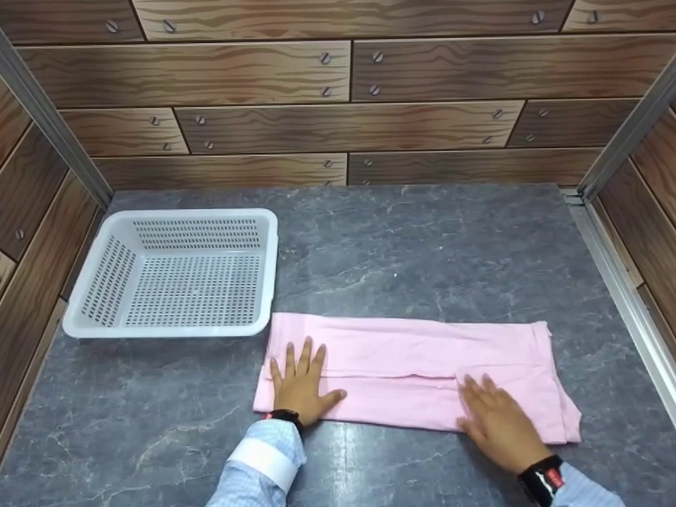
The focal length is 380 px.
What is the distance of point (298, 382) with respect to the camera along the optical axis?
0.648m

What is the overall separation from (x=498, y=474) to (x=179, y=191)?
0.875 meters

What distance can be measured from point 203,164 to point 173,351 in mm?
421

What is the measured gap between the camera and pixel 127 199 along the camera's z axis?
916 millimetres

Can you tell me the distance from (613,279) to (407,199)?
1.560 feet

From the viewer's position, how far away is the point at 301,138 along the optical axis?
81.9 cm

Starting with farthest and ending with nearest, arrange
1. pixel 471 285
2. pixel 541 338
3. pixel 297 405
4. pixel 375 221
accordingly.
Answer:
1. pixel 375 221
2. pixel 471 285
3. pixel 541 338
4. pixel 297 405

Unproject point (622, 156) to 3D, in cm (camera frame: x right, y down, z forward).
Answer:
(63.4, -21.7, 86.4)

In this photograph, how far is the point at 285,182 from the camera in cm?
93.8

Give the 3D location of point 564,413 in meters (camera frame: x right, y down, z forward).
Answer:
(0.371, 0.262, 0.641)

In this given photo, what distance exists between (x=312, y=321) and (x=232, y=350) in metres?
0.159

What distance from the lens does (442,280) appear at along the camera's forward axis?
799 mm

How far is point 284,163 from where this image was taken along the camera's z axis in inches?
34.62

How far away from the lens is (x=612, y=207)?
2.999 feet

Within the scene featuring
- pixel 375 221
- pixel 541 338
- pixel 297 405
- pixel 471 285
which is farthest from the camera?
pixel 375 221

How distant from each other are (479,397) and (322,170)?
0.573 meters

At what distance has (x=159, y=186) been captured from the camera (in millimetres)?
929

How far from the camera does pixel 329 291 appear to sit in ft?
2.564

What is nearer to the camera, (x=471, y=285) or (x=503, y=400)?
(x=503, y=400)

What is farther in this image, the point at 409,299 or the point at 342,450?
the point at 409,299

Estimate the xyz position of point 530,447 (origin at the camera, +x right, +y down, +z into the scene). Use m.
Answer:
(0.264, 0.265, 0.537)

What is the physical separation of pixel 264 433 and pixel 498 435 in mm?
331
